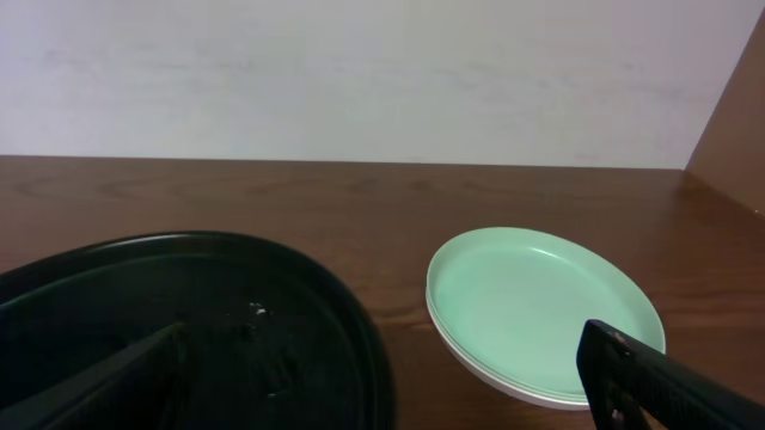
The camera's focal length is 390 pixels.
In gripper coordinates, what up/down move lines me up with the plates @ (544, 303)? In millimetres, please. down: 144
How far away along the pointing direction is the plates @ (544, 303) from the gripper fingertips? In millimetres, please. 207
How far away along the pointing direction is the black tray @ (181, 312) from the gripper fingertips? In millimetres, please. 185
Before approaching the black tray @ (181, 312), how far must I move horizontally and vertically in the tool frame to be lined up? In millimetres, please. left: 166, then down: 137
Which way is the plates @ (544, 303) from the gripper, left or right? right
